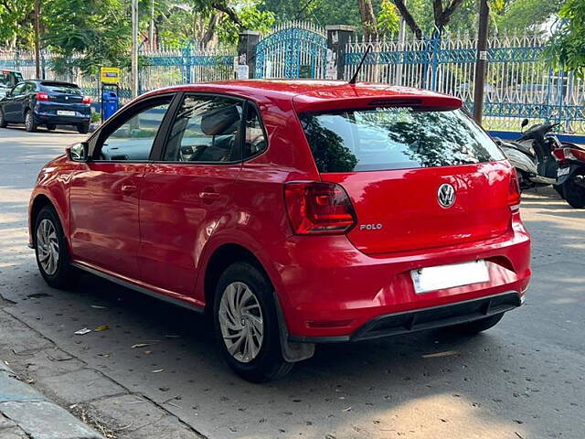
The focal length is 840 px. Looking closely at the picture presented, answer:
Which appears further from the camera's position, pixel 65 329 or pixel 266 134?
pixel 65 329

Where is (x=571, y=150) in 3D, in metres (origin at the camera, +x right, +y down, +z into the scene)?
(4.00, -0.99, 11.97)

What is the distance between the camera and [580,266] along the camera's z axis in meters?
7.78

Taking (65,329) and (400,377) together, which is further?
(65,329)

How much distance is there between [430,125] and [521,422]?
171cm

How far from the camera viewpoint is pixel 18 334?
5.51 m

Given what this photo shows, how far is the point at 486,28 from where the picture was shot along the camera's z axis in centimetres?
1511

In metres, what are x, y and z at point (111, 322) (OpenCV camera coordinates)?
(-1.27, 0.72, 5.87)

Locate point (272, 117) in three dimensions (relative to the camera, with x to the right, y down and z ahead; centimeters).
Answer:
(-11, -56, 458)

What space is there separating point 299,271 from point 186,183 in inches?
45.4

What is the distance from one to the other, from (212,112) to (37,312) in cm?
214

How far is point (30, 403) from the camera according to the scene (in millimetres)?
4031

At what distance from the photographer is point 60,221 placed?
6492mm

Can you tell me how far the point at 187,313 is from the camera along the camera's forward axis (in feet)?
20.0

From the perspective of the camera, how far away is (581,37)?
42.4ft

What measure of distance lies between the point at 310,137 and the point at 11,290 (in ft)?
11.2

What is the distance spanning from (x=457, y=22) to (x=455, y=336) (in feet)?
226

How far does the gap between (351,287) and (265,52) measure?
21536mm

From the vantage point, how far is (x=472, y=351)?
517cm

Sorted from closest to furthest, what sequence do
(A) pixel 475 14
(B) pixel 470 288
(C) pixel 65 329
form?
(B) pixel 470 288 < (C) pixel 65 329 < (A) pixel 475 14

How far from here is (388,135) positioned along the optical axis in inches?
180

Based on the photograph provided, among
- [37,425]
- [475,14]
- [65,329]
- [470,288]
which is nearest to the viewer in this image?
[37,425]

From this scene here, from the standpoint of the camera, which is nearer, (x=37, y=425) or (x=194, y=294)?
(x=37, y=425)
